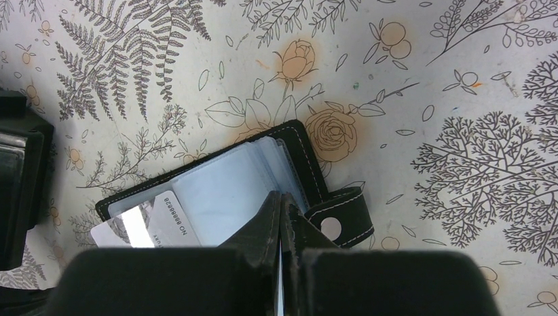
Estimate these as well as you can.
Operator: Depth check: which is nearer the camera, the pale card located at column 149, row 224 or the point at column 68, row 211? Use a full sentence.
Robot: Weighing the pale card located at column 149, row 224 against the point at column 68, row 211 for camera distance, the nearer is the pale card located at column 149, row 224.
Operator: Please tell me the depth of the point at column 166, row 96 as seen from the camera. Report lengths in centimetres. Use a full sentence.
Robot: The distance from the camera to the point at column 166, row 96 is 17.7 centimetres.
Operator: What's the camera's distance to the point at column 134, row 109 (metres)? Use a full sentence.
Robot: Measured from the camera, the point at column 134, row 109 is 0.189 metres away.
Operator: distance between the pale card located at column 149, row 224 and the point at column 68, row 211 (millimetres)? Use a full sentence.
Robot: The Euclidean distance from the pale card located at column 149, row 224 to the point at column 68, row 211 measures 98 millimetres.
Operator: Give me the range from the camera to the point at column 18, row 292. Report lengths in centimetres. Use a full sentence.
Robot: The range from the camera to the point at column 18, row 292 is 18.7 centimetres.
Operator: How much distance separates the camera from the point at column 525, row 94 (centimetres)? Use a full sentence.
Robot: The camera sees the point at column 525, row 94 at a depth of 11.2 centimetres.
